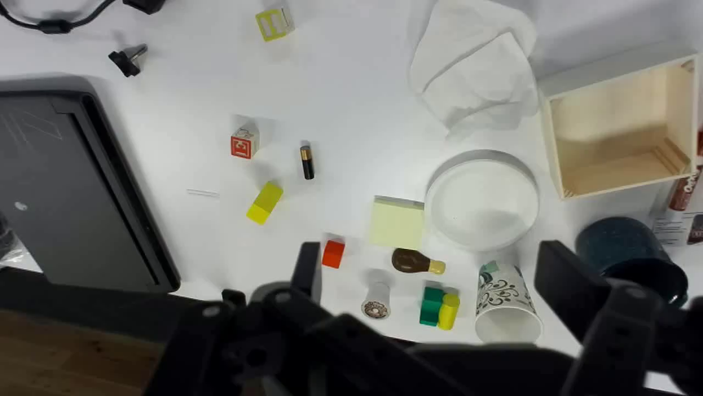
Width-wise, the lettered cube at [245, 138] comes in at 3.7 centimetres.
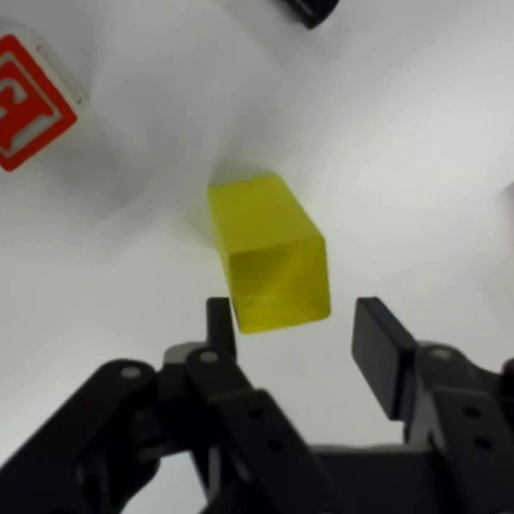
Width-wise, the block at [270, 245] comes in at 2.9 centimetres.
